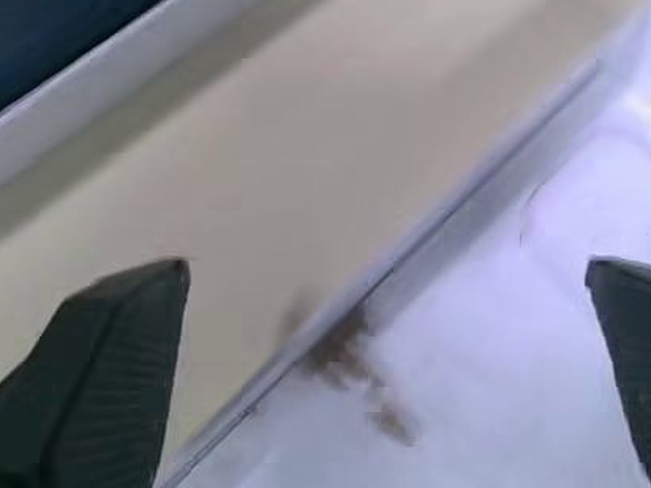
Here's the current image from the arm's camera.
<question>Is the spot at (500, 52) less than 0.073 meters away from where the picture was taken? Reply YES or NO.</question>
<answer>NO</answer>
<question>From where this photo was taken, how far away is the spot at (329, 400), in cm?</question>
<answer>14.4 centimeters</answer>
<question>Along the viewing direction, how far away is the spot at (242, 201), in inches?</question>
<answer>6.0 inches</answer>
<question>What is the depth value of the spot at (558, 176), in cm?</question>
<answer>16.2 centimeters</answer>
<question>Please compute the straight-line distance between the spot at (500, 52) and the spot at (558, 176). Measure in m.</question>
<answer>0.038 meters</answer>
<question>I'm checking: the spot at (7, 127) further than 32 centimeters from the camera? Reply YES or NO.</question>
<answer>NO</answer>
